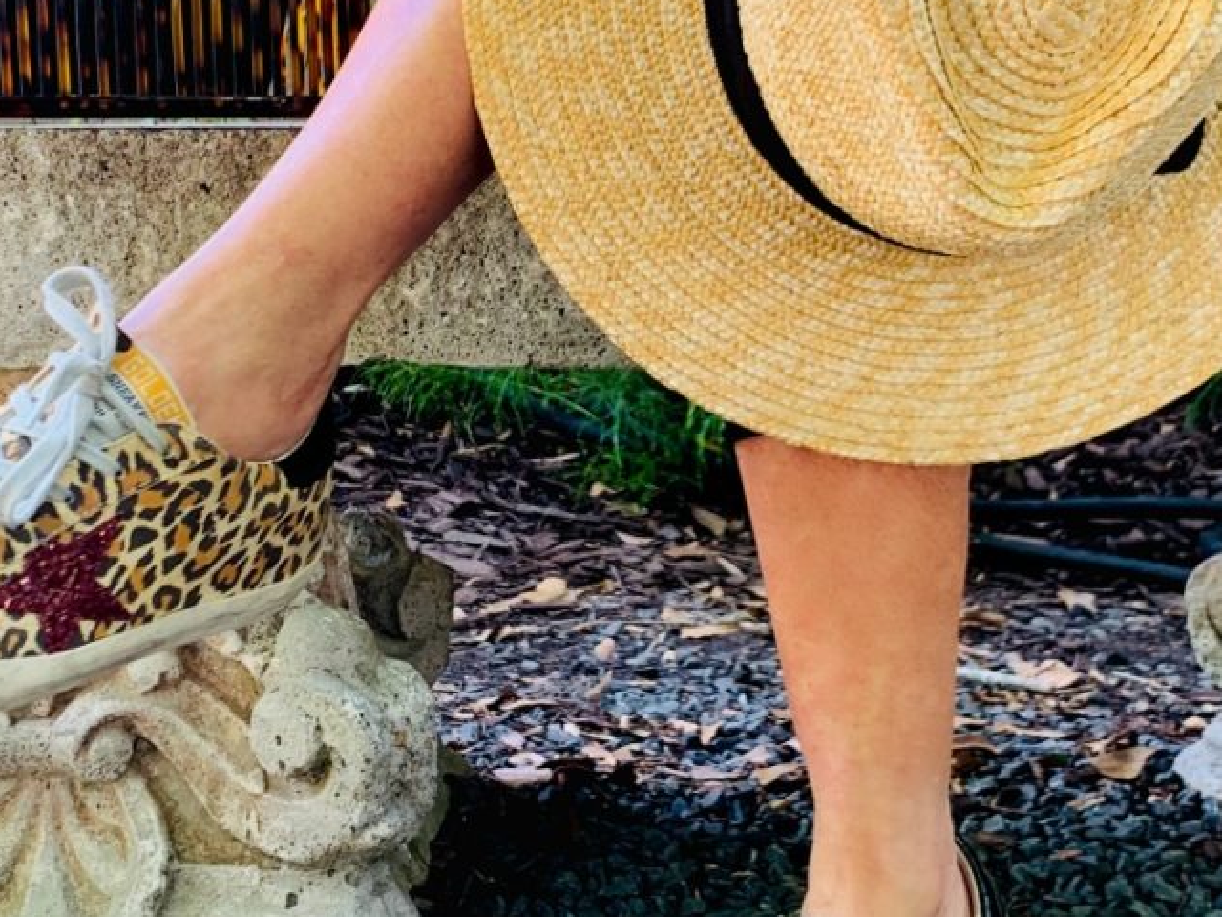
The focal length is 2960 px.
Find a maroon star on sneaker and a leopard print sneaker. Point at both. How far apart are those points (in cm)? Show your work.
Maroon star on sneaker: pixel (62, 587), depth: about 116.8 cm
Leopard print sneaker: pixel (18, 541), depth: about 115.6 cm
Difference across the image: about 2.4 cm
Depth difference = 116.8 - 115.6 = 1.2 cm
Straight-line distance = sqrt(difference across the image^2 + depth difference^2) = sqrt(2.4^2 + 1.2^2) = 2.7 cm
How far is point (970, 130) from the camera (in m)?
1.052
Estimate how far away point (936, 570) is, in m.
1.165
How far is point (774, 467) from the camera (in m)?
1.163
